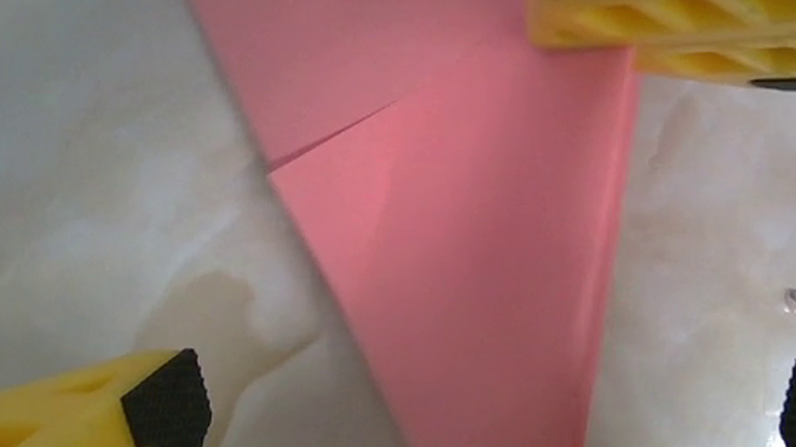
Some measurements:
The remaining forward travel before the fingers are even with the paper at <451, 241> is 4.7 cm.
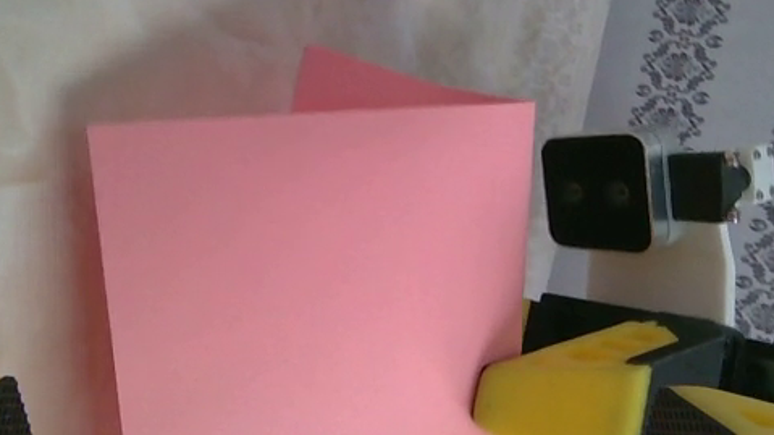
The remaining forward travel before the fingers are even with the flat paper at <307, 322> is 3.1 cm.
